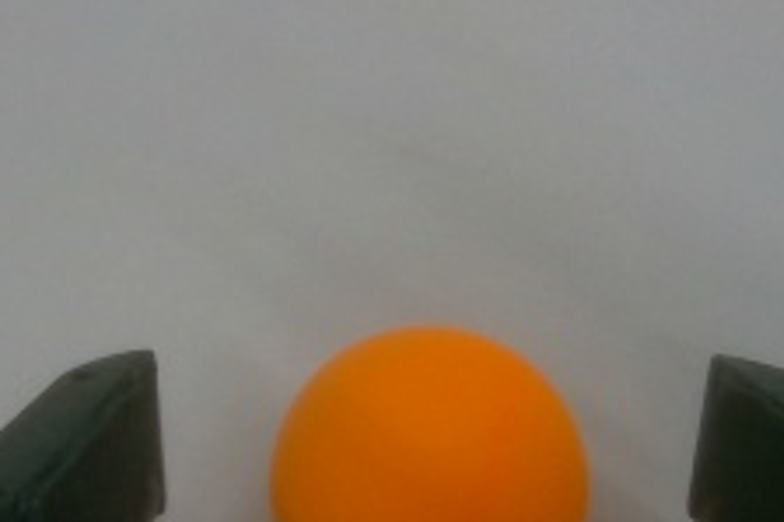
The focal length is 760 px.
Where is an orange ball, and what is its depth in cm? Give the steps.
Pixel: (425, 488)
Edges: (271, 488), (586, 488)
Apparent span = 586 - 271 = 315 px
True span: about 4.0 cm
Distance = focal length * true span / apparent span = 760 * 4.0 / 315 = 9.7 cm
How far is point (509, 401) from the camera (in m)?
0.096
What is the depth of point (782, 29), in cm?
18.0
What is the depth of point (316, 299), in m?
0.140
